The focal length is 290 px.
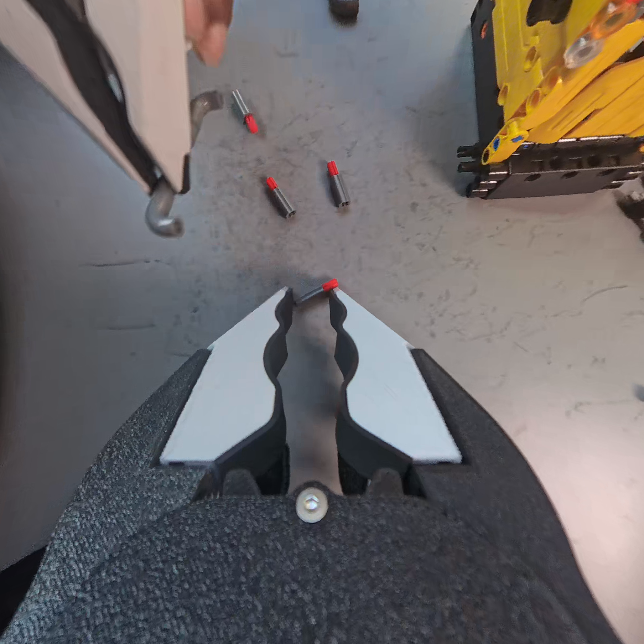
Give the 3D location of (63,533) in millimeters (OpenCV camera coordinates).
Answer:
(-47, 38, 51)

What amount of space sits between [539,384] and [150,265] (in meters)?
0.218

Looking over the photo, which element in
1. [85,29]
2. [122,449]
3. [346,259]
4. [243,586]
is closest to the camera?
[243,586]

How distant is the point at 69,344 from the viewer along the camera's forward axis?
160 mm

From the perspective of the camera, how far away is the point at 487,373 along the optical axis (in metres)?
0.150

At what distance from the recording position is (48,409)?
0.158 m

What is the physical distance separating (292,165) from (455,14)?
0.412 feet

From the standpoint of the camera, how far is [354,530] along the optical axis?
0.160 ft

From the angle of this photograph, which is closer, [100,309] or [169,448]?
[169,448]

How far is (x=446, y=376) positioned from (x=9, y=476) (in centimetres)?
23.3

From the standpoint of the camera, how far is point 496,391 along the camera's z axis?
0.491 ft

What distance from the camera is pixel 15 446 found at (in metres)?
0.157

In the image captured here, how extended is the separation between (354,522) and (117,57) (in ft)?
0.453

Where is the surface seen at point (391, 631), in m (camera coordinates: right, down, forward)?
(0.009, 0.042, 0.039)

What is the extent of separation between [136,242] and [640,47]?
0.716ft

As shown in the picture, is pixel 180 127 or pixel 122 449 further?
pixel 180 127

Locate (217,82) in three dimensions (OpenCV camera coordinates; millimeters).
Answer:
(-62, -141, 166)

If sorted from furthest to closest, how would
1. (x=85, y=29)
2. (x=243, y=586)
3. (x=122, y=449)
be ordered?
(x=85, y=29) → (x=122, y=449) → (x=243, y=586)

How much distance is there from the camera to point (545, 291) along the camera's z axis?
15.2 centimetres

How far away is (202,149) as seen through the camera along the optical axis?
0.164 m

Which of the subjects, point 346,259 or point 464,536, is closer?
point 464,536

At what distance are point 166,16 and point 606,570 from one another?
0.929 ft

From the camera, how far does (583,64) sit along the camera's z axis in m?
0.083
